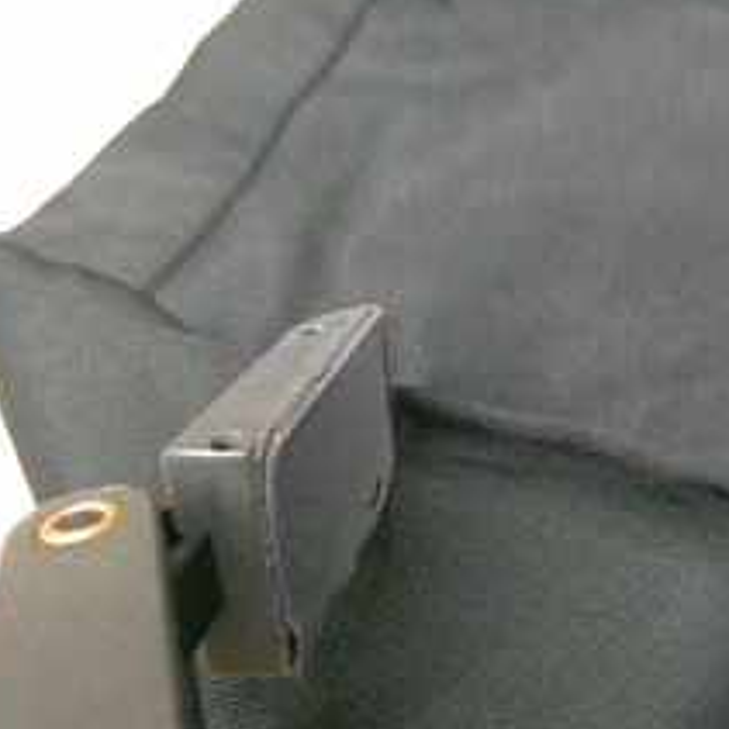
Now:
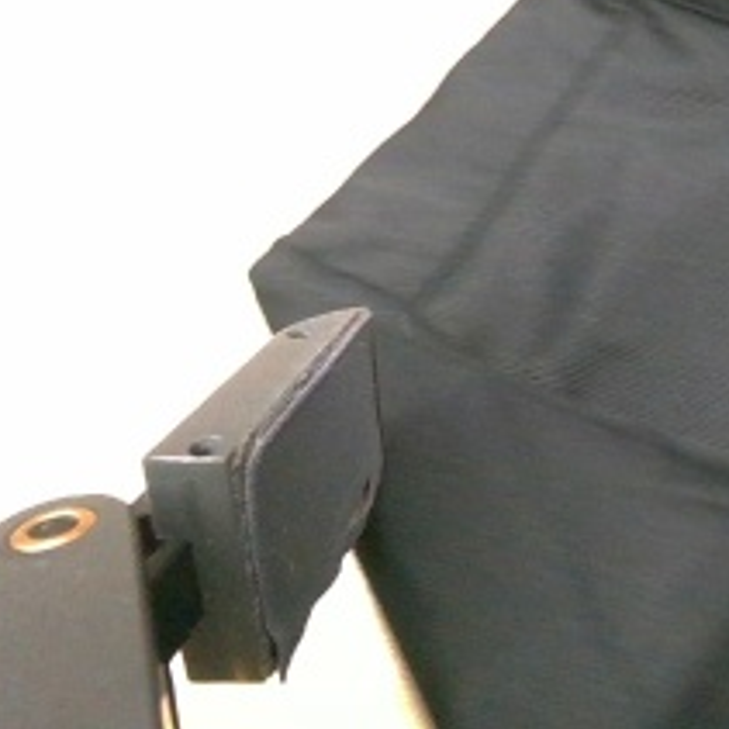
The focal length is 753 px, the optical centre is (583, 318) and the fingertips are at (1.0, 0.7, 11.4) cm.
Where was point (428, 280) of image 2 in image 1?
[164, 264]
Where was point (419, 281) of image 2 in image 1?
[153, 266]
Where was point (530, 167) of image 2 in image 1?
[284, 136]
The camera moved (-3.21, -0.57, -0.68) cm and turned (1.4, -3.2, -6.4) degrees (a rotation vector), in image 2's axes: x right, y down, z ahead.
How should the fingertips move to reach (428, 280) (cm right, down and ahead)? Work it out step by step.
In image 1: (164, 264)
Lens distortion: small
Corrected for the turn = (164, 264) rotated by (-1.4, 3.2, 6.4) degrees = (225, 241)
Disparity in x = 225 - 428 = -203 px
Pixels from centre = 225 - 583 = -358 px
Depth = (focal length * move right - pixels from centre * move ahead) / disparity = (753 * (-3.21) - (-358) * (-0.68)) / (-203) = (-2417.13 - 243.44) / (-203) = -2660.57 / (-203) = 13.1 cm
Right of the camera = (x - centre x) * depth / focal length = (428 - 583) * 13.1 / 753 = -2.7 cm
Down from the camera = (y - centre y) * depth / focal length = (280 - 318) * 13.1 / 753 = -0.7 cm
From the fingertips = (right, down, depth) - fingertips = (-2.7, -0.7, 13.1) - (1.0, 0.7, 11.4) = (-3.7, -1.4, 1.7) cm
If I closed now, would that point be between the fingertips? no
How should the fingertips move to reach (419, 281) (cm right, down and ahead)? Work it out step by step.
In image 1: (153, 266)
Lens distortion: small
Corrected for the turn = (153, 266) rotated by (-1.4, 3.2, 6.4) degrees = (215, 242)
Disparity in x = 215 - 419 = -204 px
Pixels from centre = 215 - 583 = -368 px
Depth = (focal length * move right - pixels from centre * move ahead) / disparity = (753 * (-3.21) - (-368) * (-0.68)) / (-204) = (-2417.13 - 250.24) / (-204) = -2667.37 / (-204) = 13.1 cm
Right of the camera = (x - centre x) * depth / focal length = (419 - 583) * 13.1 / 753 = -2.9 cm
Down from the camera = (y - centre y) * depth / focal length = (281 - 318) * 13.1 / 753 = -0.6 cm
From the fingertips = (right, down, depth) - fingertips = (-2.9, -0.6, 13.1) - (1.0, 0.7, 11.4) = (-3.9, -1.3, 1.7) cm
If I closed now, would that point be between the fingertips? no
